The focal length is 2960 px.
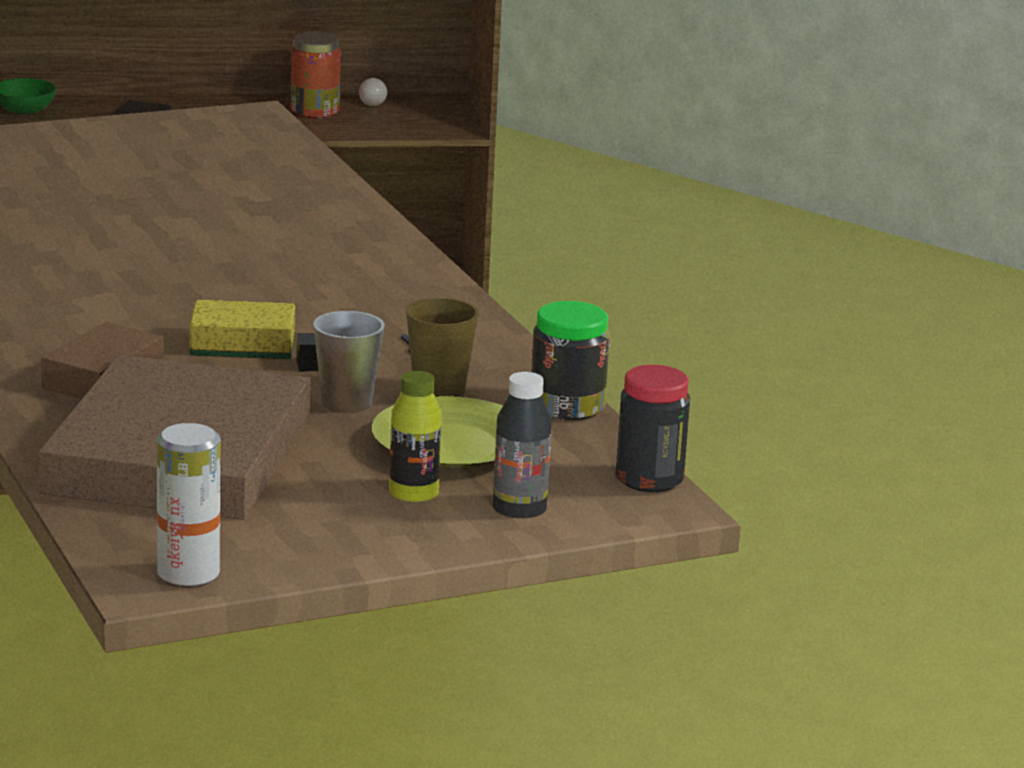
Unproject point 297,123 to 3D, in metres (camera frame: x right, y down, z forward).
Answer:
(-0.266, -0.323, 3.669)

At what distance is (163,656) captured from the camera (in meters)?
4.090

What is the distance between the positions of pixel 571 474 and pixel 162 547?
0.438 m

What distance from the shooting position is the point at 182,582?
2.519 meters

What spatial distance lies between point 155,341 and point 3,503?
1.643m

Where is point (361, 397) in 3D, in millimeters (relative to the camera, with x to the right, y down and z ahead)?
(-146, 13, 2870)

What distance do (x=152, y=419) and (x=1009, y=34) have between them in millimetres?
3097

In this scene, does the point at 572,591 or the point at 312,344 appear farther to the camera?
the point at 572,591

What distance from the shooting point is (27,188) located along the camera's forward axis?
341.1 cm

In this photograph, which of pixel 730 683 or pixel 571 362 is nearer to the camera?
pixel 571 362

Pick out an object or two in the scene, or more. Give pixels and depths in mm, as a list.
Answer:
- bottle (522,450): 2651 mm

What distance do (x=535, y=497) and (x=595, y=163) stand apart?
344.5 cm

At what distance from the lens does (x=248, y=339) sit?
297.8 centimetres

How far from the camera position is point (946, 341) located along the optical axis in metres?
5.274

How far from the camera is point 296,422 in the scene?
2807 millimetres

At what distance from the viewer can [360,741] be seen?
3.904m

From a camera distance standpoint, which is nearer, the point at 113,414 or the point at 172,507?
the point at 172,507

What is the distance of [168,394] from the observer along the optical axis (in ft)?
9.155
